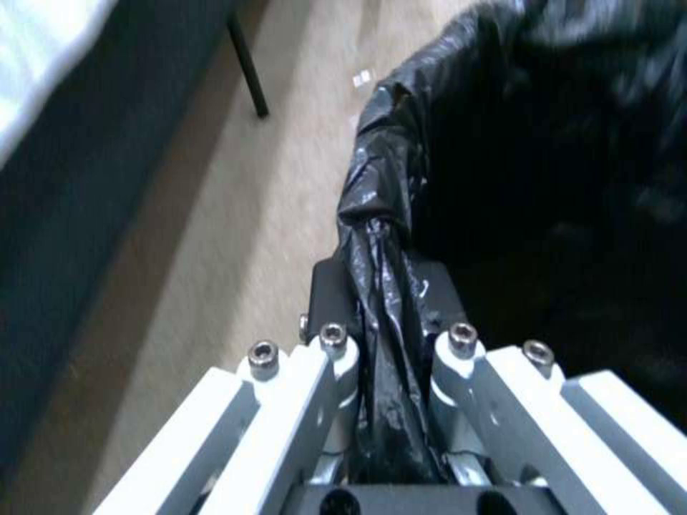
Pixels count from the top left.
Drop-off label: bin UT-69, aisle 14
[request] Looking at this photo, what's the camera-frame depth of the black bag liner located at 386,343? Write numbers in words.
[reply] Eighty-eight millimetres
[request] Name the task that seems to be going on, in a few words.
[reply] Handling a trash bag
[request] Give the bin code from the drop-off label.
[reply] UT-69
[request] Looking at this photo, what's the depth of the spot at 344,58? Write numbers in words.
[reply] Eight hundred fifty-six millimetres
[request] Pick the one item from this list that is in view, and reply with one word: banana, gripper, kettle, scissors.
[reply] Gripper
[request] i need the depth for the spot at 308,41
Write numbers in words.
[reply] Nine hundred forty-one millimetres
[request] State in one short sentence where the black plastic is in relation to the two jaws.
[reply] Part of the black plastic is between the two jaws.
